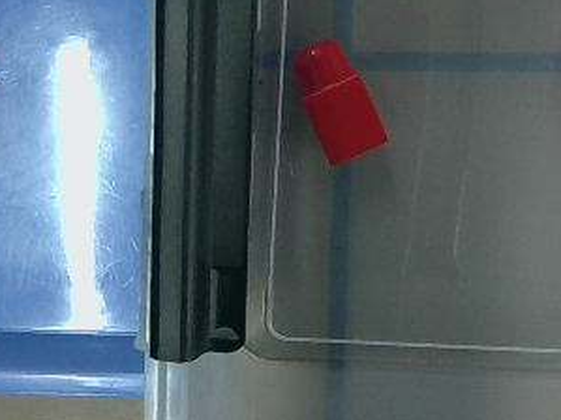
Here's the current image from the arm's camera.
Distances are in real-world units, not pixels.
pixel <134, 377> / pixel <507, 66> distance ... 10.0 inches
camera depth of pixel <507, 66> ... 17.8 inches
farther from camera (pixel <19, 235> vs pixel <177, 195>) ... Pixel <19, 235>
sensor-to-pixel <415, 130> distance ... 18.0 inches
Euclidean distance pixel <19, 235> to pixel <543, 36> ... 11.6 inches
